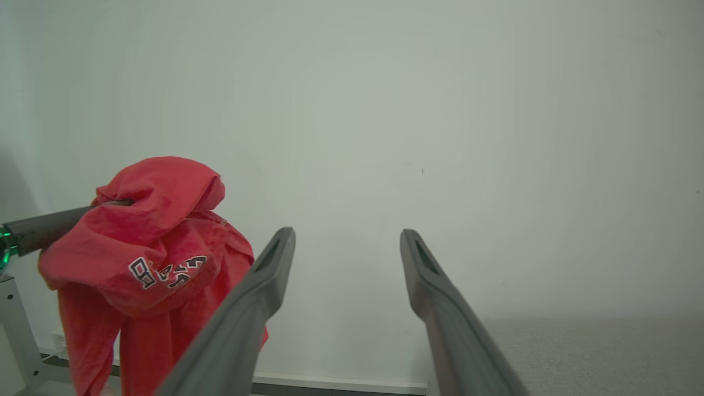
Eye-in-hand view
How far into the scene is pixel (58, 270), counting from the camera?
About 16.9 cm.
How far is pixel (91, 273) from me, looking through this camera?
The depth is 17.2 cm.
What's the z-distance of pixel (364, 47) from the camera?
Its depth is about 51.2 cm.
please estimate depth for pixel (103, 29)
Roughly 57.5 cm.
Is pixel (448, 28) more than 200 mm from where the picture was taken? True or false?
True
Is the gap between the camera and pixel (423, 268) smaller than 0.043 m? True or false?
False
